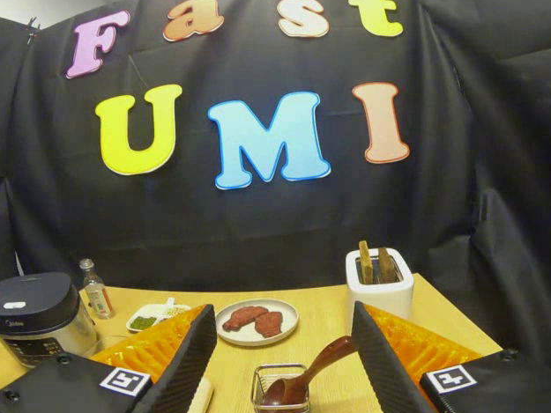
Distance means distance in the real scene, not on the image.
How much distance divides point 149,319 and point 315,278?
21.86 inches

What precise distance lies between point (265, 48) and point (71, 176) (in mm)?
860

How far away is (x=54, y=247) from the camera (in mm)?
862

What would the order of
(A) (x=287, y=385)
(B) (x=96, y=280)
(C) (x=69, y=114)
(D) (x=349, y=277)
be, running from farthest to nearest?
(C) (x=69, y=114) > (B) (x=96, y=280) > (D) (x=349, y=277) > (A) (x=287, y=385)

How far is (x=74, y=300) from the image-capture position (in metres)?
0.43

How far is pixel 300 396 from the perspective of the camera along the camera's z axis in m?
0.28

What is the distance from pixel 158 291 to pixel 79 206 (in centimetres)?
44.6

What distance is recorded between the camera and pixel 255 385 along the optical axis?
0.32 metres

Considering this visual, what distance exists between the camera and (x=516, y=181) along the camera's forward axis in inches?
25.66

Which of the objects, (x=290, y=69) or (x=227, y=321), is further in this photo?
(x=290, y=69)

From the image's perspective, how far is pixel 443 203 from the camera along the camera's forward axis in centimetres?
87.2

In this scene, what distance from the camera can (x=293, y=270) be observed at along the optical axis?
937mm

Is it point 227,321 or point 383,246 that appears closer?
point 227,321

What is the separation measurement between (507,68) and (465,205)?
56.7 cm

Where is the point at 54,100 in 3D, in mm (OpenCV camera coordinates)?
(-850, -434, 760)

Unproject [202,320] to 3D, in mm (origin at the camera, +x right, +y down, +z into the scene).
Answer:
(-35, 62, 123)

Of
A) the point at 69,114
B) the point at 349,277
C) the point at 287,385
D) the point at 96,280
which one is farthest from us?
the point at 69,114

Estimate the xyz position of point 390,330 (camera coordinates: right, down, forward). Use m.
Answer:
(0.049, 0.063, 0.107)

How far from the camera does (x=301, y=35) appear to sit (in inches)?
33.04

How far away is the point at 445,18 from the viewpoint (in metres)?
0.72

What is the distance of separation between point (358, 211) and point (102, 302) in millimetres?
840

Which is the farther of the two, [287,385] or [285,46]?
[285,46]

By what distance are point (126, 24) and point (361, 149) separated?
1.05 meters
